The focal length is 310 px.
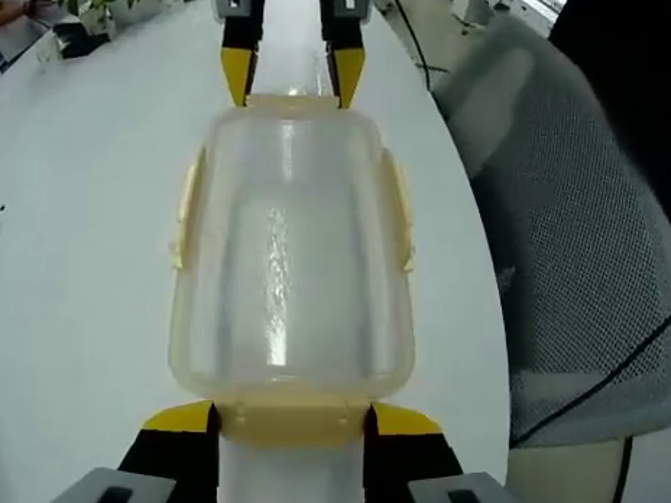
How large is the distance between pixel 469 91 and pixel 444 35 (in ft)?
9.650

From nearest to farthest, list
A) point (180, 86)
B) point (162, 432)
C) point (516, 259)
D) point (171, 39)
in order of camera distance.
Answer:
point (162, 432), point (516, 259), point (180, 86), point (171, 39)

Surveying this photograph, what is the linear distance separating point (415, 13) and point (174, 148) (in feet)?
11.718

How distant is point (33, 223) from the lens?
0.718 feet

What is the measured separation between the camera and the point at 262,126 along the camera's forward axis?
0.185 meters

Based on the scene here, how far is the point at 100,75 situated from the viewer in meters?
0.347

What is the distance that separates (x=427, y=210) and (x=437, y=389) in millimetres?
159

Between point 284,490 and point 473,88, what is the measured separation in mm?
465

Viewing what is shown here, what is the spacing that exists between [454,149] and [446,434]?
0.294 m

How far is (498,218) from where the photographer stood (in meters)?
0.307

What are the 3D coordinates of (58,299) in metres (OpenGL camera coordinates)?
(-0.250, -0.043, -0.192)

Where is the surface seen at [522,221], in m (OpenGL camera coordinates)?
(0.194, 0.032, -0.272)

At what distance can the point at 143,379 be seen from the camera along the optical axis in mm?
182

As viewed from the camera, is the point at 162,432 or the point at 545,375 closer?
the point at 162,432

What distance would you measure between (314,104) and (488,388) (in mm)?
254

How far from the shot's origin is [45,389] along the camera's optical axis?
15.4 centimetres

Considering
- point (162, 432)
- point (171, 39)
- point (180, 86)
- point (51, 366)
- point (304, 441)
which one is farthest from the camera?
point (171, 39)

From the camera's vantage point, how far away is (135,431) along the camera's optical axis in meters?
0.163

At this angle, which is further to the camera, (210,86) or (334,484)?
(210,86)

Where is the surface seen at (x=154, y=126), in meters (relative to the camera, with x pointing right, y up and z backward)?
(-0.207, 0.151, -0.292)

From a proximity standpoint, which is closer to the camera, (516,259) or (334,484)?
(334,484)

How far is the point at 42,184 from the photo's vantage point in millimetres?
242

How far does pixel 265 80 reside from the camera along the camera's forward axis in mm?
345
